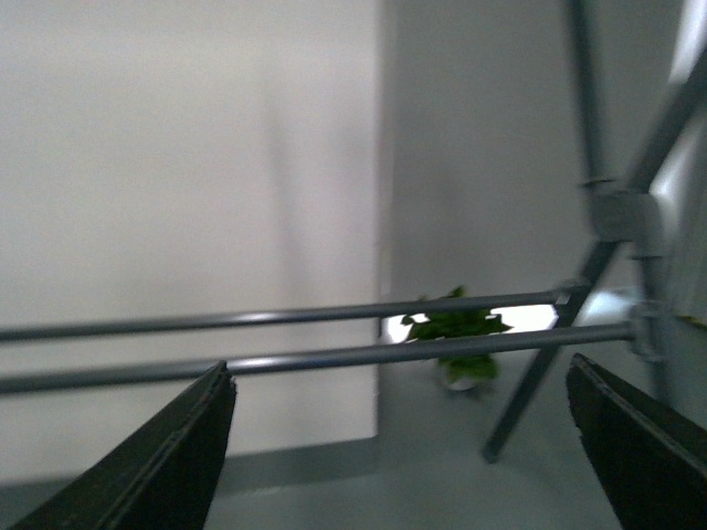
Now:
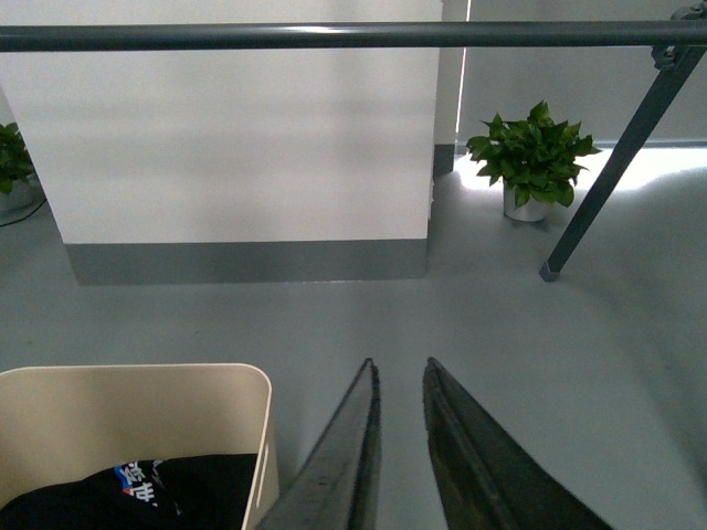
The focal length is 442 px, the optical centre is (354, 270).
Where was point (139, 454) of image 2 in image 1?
out of view
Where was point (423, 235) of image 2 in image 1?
[371, 434]
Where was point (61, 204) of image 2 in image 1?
out of view
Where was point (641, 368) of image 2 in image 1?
out of view
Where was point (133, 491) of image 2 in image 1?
out of view
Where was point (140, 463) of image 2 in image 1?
out of view
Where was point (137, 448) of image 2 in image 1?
out of view
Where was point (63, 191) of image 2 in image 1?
out of view
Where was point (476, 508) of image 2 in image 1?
on the gripper
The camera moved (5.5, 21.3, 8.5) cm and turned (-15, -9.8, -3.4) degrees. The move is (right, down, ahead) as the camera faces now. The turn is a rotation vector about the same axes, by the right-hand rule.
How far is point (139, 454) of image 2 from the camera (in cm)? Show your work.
Same point in image 1: out of view, so can't triangulate
Estimated depth ≈ 63.8 cm
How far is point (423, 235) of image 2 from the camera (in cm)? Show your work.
Same point in image 1: (371, 434)
Lens distortion: small
Corrected for the turn = (371, 434) rotated by (15, 9.8, 3.4) degrees = (439, 316)
Shift in y = 316 − 235 = 81 px
Pixels from centre = 316 − 270 = 46 px
Depth = (focal length × move down − pixels from centre × move ahead) / shift = (442 × 21.3 − 46 × 8.5) / 81 = (9414.6 − 391) / 81 = 9023.6 / 81 = 111.4 cm
